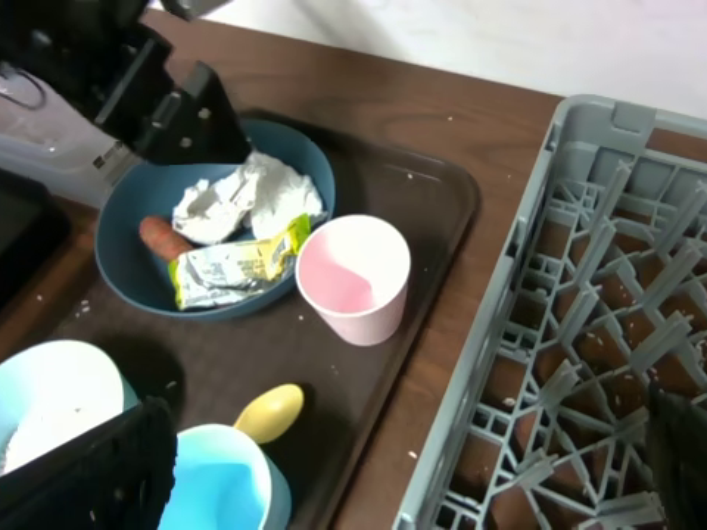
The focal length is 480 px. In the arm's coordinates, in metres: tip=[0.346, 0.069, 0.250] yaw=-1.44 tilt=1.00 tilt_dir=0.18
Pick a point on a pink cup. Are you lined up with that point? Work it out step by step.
Pink cup: pixel (354, 280)
Where the gripper would land if lowered vertically: (426, 514)
Error right in the picture: about -0.055 m
Error up in the picture: about 0.167 m
Picture right, in the arm's axes = (cos(yaw), sin(yaw)) = (cos(-1.44), sin(-1.44)) = (0.130, -0.991)
Picture up, in the arm's axes = (-sin(yaw), cos(yaw)) = (0.991, 0.130)
Move = error right * picture right + error up * picture up = -0.055 * (0.130, -0.991) + 0.167 * (0.991, 0.130) = (0.158, 0.076) m
Goal = tip + move = (0.346, 0.069) + (0.158, 0.076) = (0.504, 0.145) m
Distance to move = sqrt(0.158^2 + 0.076^2) = 0.175 m
Lined up (within 0.02 m)? 0.175 >= 0.02, so no
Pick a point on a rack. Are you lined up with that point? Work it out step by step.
Rack: pixel (670, 324)
Where the gripper would land if lowered vertically: (426, 514)
Error right in the picture: about 0.144 m
Error up in the picture: about 0.100 m
Picture right, in the arm's axes = (cos(yaw), sin(yaw)) = (cos(-1.44), sin(-1.44)) = (0.130, -0.991)
Picture up, in the arm's axes = (-sin(yaw), cos(yaw)) = (0.991, 0.130)
Move = error right * picture right + error up * picture up = 0.144 * (0.130, -0.991) + 0.100 * (0.991, 0.130) = (0.118, -0.130) m
Goal = tip + move = (0.346, 0.069) + (0.118, -0.130) = (0.464, -0.061) m
Distance to move = sqrt(0.118^2 + (-0.130)^2) = 0.176 m
Lined up (within 0.02 m)? 0.176 >= 0.02, so no
